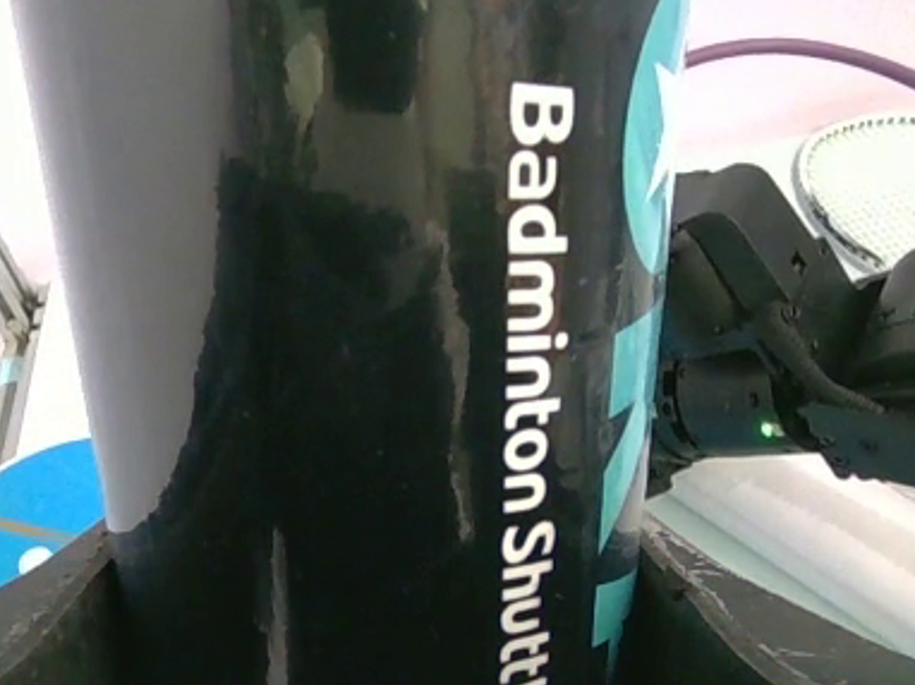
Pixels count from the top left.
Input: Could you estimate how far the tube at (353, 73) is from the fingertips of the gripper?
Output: ~8.9 cm
